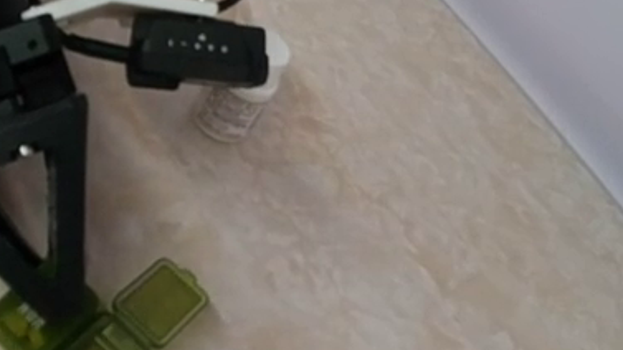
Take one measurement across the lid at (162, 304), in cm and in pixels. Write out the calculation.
Real size ≈ 2.8 cm
Endpoints: (137, 279), (184, 326)
Size in the image = √((184 − 137)² + (326 − 279)²) = 66 px
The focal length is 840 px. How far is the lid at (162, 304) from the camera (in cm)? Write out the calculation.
Distance from the camera = focal length × real size / size in the image = 840 × 2.8 / 66 = 35.6 cm
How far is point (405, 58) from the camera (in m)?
0.579
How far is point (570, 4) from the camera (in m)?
0.619
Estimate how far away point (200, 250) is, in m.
0.404
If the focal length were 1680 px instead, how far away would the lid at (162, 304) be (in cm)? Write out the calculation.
Distance from the camera = focal length × real size / size in the image = 1680 × 2.8 / 66 = 71.3 cm
